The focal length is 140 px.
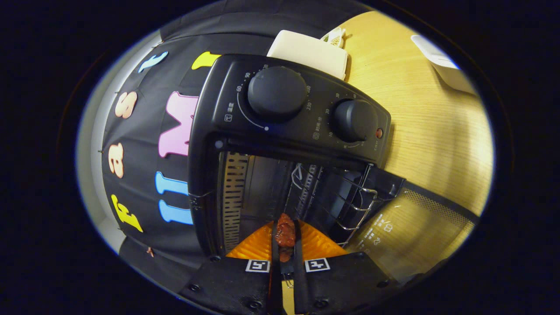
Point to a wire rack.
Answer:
(354,205)

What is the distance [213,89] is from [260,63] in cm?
3.6

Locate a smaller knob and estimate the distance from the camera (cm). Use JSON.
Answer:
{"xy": [355, 119], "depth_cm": 8.3}

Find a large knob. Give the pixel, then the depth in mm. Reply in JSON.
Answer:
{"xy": [277, 92], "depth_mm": 69}

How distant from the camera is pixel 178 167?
0.582 m

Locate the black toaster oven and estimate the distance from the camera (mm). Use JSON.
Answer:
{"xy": [209, 144], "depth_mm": 78}

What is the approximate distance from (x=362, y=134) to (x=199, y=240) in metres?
0.171

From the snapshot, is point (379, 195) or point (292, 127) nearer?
point (292, 127)

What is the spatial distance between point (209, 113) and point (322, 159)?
84mm

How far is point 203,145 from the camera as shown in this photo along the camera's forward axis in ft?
0.248

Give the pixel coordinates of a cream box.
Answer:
(308, 52)

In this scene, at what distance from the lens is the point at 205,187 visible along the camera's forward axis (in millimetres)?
85

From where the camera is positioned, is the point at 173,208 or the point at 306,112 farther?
the point at 173,208

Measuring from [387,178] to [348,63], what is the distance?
27.0cm

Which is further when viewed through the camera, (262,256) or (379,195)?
(379,195)

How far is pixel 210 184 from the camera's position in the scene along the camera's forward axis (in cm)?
8.8

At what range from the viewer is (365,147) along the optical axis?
0.107 meters

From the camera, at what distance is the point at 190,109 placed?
0.550 metres

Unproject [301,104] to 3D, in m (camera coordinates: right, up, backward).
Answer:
(0.010, 0.038, -0.075)

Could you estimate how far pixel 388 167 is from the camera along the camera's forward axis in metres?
0.135

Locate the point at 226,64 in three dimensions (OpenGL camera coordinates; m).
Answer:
(-0.037, 0.073, -0.065)

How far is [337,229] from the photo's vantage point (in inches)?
5.55

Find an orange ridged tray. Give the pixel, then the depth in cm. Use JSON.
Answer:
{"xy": [256, 245], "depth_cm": 8.6}
